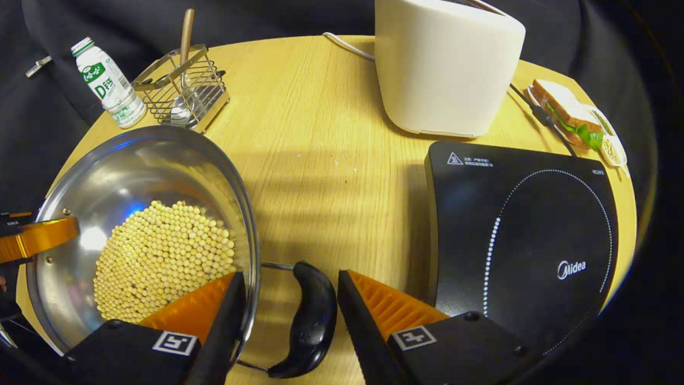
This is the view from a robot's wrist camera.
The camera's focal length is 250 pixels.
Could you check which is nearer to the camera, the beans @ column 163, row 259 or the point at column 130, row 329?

point at column 130, row 329

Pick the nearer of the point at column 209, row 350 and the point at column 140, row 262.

point at column 209, row 350

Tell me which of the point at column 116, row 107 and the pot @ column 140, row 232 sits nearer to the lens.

pot @ column 140, row 232

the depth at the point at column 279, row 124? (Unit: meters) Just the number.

0.290

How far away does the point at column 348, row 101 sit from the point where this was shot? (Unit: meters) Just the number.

0.307

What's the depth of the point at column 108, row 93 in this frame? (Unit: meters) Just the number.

0.219

